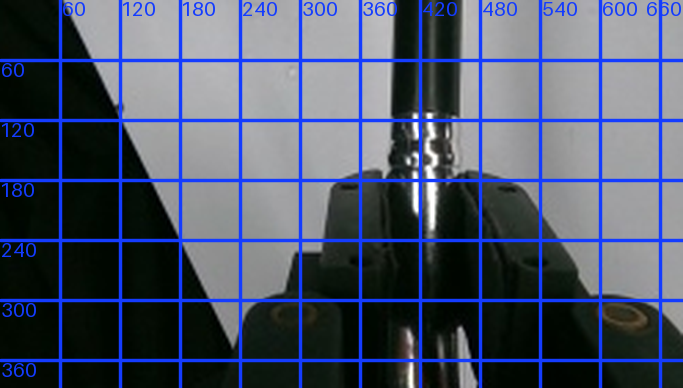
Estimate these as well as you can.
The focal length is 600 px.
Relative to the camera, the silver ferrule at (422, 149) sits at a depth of eight centimetres.
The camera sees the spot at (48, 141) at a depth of twenty-seven centimetres.
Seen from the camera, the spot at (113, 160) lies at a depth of twenty-seven centimetres.
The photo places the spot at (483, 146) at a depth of eighteen centimetres.
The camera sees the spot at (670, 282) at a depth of eighteen centimetres.
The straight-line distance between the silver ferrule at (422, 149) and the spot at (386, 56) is eleven centimetres.
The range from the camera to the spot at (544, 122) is eighteen centimetres.
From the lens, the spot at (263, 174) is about twenty centimetres away.
